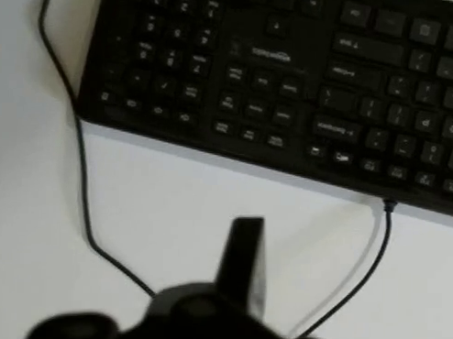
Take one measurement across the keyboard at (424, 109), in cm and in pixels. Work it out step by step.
True size ≈ 13.8 cm
Edge pixels: (402, 203), (451, 2)
Apparent size = sqrt((451 - 402)^2 + (203 - 2)^2) = 207 px
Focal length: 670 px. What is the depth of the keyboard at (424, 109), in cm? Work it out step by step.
Distance = focal length * true size / apparent size = 670 * 13.8 / 207 = 44.7 cm
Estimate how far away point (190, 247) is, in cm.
49.0
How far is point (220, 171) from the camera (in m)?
0.48
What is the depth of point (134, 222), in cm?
49.0
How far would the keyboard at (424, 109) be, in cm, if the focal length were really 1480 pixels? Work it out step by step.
Distance = focal length * true size / apparent size = 1480 * 13.8 / 207 = 98.7 cm
